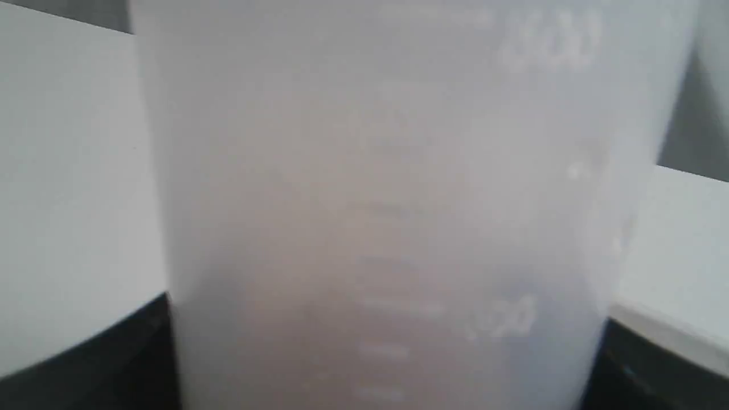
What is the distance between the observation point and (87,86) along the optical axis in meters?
0.441

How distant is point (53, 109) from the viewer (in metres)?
0.393

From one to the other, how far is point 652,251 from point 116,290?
0.262 meters

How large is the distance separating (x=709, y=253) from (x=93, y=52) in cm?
54.2

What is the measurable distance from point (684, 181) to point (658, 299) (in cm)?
13.6

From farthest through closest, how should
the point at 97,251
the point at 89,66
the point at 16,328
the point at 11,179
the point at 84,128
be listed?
the point at 89,66 → the point at 84,128 → the point at 11,179 → the point at 97,251 → the point at 16,328

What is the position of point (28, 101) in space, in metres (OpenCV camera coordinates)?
(-0.266, -0.057, 0.406)

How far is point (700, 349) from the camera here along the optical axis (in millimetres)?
212

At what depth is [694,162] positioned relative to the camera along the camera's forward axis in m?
0.929

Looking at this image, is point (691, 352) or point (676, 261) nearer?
point (691, 352)

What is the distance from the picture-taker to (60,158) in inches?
12.89

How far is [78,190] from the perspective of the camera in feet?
0.971

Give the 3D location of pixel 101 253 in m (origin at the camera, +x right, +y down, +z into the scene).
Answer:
(-0.128, 0.037, 0.248)

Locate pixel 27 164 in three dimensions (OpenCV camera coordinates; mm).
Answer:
(-208, -6, 318)

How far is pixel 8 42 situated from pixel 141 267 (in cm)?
43.7

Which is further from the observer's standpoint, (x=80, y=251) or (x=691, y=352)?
(x=80, y=251)

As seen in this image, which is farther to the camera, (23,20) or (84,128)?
(23,20)

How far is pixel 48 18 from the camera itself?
2.070 feet

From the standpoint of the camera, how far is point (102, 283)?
0.753 feet

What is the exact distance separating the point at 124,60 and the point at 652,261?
18.88 inches

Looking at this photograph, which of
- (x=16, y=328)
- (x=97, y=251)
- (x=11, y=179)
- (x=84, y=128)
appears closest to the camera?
(x=16, y=328)

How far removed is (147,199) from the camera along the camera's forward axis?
292 mm

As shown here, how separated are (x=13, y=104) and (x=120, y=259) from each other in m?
0.237
